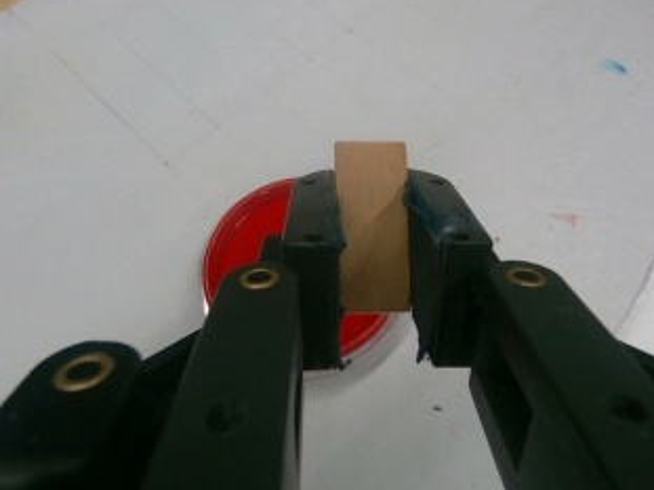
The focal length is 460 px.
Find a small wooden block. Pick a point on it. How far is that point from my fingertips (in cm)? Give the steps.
Where the fingertips would meet: at (365, 220), depth ≈ 10.8 cm
Small wooden block: at (373, 226), depth ≈ 10.3 cm
Forward = object depth − fingertip depth = 10.3 − 10.8 = -0.5 cm
Right of the fingertips ≈ 0.2 cm
Down from the fingertips ≈ 0.1 cm
Distance = √(forward² + right² + down²) = √((-0.5)² + 0.2² + 0.1²) = 0.5 cm
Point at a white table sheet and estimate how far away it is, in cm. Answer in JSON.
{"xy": [89, 146], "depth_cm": 21.8}
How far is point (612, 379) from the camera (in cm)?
5.7
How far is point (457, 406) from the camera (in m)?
0.166
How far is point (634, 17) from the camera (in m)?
0.244
